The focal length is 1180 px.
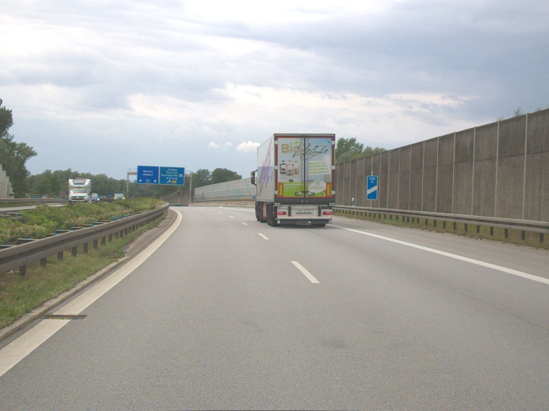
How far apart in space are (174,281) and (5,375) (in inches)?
400

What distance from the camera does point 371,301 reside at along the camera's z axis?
1642 cm

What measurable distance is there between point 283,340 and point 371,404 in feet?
11.9

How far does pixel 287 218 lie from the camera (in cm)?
5093

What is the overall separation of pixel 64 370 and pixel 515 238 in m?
28.1

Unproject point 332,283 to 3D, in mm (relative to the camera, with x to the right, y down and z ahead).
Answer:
(963, 1296, 19563)

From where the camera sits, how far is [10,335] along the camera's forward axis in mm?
11748

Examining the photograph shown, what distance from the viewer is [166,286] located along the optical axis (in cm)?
1886

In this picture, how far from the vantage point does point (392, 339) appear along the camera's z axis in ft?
40.1

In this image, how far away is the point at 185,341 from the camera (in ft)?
39.2

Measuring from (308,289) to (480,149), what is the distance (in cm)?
3269

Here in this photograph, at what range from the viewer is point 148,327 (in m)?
13.1

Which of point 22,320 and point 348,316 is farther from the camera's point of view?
point 348,316

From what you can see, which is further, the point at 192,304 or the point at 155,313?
the point at 192,304

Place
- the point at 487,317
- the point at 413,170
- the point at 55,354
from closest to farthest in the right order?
the point at 55,354 < the point at 487,317 < the point at 413,170

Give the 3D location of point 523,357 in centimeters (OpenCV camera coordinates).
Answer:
(230, 140, 1092)

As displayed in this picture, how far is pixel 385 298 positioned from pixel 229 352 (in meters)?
6.07

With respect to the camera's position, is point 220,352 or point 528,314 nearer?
point 220,352

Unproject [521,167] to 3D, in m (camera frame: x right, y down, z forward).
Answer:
(8.98, -1.35, 42.84)

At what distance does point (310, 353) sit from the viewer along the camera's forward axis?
11.1 meters

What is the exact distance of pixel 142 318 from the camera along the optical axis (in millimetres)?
14020

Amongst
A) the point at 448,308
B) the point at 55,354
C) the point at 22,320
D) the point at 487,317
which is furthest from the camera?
the point at 448,308

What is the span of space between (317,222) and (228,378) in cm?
3923
